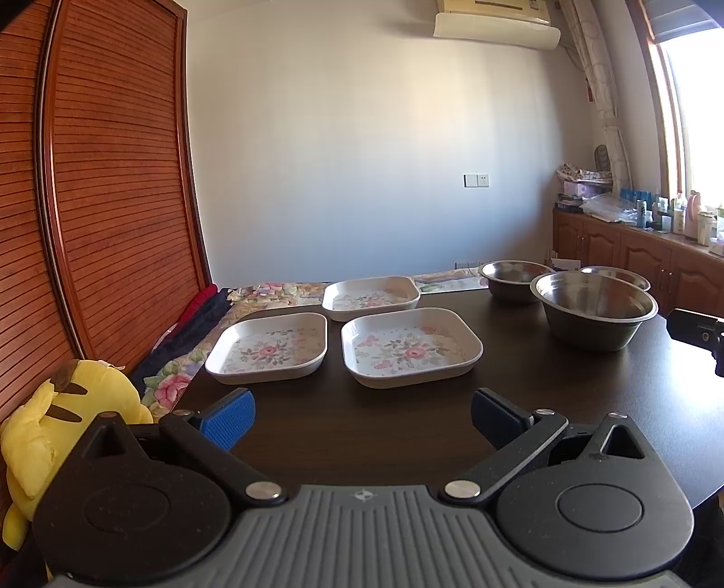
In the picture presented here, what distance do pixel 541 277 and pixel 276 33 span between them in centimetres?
238.7

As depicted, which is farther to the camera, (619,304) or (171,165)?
(171,165)

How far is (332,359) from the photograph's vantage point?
1.302ft

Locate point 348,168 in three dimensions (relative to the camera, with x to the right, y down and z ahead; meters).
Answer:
(-0.108, -0.928, 2.014)

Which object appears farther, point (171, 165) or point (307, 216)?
point (307, 216)

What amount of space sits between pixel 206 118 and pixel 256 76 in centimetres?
45.5

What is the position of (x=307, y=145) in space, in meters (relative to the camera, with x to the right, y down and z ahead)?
(-0.371, -1.086, 1.956)

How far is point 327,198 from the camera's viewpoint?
208.5 cm

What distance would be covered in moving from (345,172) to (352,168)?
0.047m

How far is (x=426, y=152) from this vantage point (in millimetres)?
1964

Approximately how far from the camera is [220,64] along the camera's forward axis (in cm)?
170.7

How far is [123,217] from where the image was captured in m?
0.781

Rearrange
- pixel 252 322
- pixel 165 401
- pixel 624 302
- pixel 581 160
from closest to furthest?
pixel 624 302 → pixel 252 322 → pixel 165 401 → pixel 581 160

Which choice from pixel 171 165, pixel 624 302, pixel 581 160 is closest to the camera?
pixel 624 302

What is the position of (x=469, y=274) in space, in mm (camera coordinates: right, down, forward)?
(472, -179, 1471)

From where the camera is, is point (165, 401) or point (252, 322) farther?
point (165, 401)

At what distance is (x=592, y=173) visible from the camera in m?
1.660

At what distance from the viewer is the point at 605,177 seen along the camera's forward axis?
164.1 centimetres

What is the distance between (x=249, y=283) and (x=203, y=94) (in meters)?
1.452

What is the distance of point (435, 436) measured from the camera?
26.2cm

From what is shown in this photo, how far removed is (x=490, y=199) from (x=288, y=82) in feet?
5.129

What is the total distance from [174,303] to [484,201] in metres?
1.922

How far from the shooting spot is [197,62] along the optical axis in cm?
168.6
